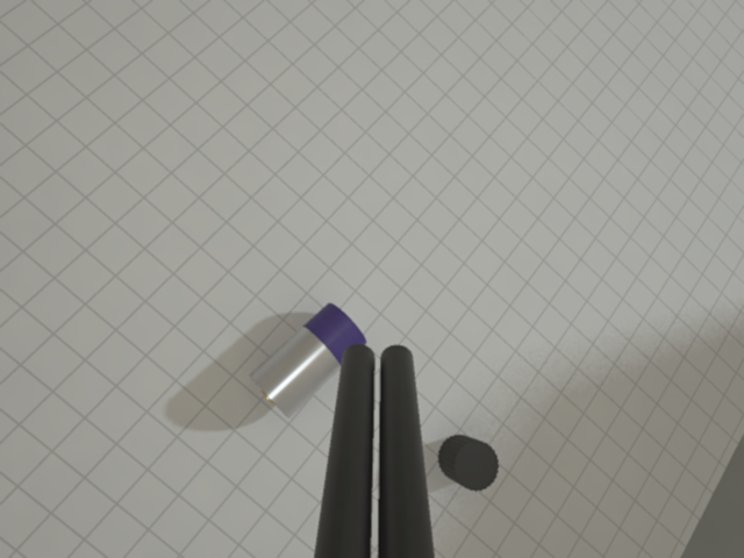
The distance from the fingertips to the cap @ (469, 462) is 20.6 cm.
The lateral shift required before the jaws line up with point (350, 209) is 2.0 cm left.
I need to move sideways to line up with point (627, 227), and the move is 18.6 cm right.
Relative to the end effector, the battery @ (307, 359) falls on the left.
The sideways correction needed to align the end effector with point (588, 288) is 15.1 cm right.
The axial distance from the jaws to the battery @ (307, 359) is 13.9 cm.
